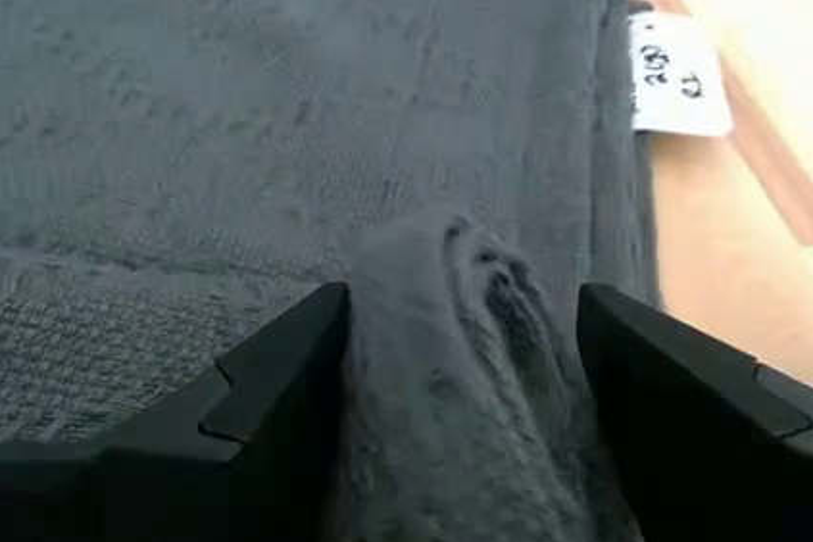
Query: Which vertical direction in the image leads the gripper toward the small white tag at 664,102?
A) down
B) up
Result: B
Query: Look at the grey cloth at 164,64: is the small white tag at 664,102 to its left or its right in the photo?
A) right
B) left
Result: A
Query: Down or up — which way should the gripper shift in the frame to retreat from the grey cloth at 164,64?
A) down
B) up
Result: A
